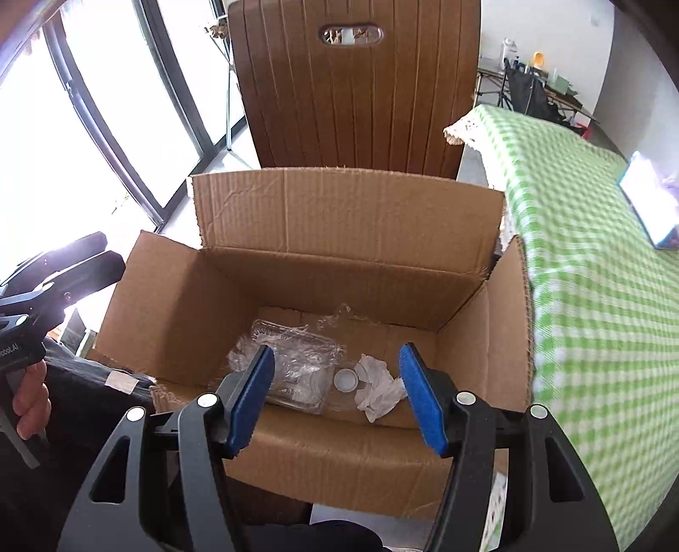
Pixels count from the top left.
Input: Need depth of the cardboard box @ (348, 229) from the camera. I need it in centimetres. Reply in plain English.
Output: In this image, the depth of the cardboard box @ (348, 229) is roughly 22 centimetres.
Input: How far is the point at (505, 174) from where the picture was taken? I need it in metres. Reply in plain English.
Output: The depth of the point at (505, 174) is 0.17 metres.
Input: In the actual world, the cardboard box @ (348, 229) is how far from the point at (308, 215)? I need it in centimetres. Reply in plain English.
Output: Taking depth into account, the cardboard box @ (348, 229) and the point at (308, 215) are 4 centimetres apart.
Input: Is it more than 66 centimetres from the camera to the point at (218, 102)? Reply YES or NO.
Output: YES
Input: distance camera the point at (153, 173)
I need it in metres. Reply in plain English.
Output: From the viewpoint of this photo, the point at (153, 173) is 1.19 metres away.
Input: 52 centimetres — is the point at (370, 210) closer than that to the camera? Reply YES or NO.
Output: YES
